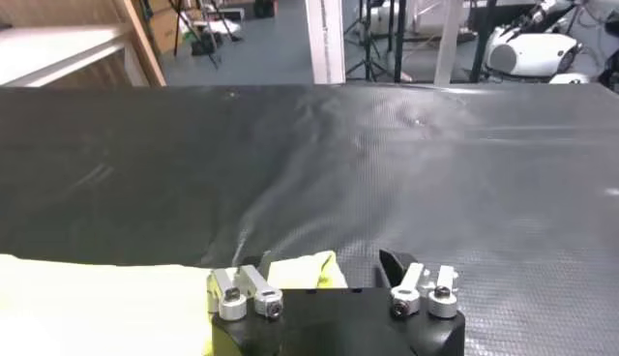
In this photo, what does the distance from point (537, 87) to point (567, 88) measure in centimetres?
3.5

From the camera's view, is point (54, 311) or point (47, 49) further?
point (47, 49)

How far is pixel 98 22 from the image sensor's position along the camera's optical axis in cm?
134.2

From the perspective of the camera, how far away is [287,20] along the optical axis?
4389 mm

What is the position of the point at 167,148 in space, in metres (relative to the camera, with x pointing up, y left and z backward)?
(0.043, 0.179, -0.397)

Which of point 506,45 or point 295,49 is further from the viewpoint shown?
point 295,49

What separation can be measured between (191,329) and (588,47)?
342.7cm

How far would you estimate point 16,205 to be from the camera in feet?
1.095

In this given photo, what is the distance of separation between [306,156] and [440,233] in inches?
6.43

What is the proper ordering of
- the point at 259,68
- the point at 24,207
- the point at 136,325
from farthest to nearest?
the point at 259,68 → the point at 24,207 → the point at 136,325

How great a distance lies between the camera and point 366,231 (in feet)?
0.862

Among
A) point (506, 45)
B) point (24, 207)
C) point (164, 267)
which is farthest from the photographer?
point (506, 45)

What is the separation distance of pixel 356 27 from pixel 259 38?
115.3 centimetres

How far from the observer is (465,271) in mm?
226

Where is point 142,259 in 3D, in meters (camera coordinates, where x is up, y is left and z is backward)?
(-0.063, 0.139, -0.261)

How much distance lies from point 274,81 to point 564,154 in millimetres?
2594

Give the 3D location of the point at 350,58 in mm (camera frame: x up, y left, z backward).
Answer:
(1185, -376, -3025)

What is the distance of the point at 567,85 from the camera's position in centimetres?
42.6

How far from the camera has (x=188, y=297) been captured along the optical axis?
8.76 inches

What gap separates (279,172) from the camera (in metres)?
0.336

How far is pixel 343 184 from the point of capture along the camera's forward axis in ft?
1.025

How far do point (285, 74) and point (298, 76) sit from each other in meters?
0.138

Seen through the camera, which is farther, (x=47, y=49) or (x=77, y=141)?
(x=47, y=49)
